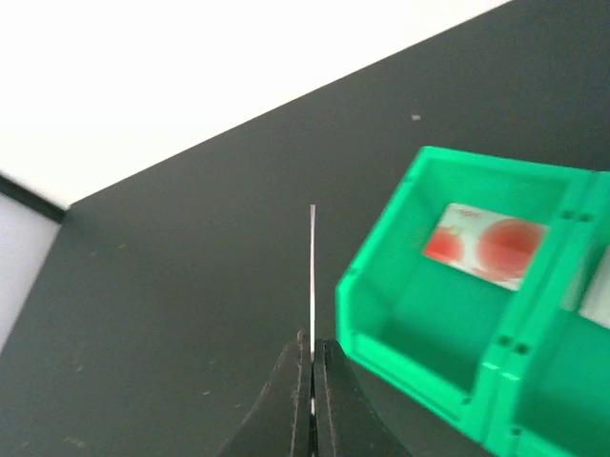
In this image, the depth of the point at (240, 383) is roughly 0.381 m.
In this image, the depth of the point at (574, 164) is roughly 0.319 m.
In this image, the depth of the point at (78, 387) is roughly 0.513 m.
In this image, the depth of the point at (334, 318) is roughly 0.363 m.
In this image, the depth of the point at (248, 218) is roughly 0.508 m.
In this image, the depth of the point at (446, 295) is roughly 0.315 m.
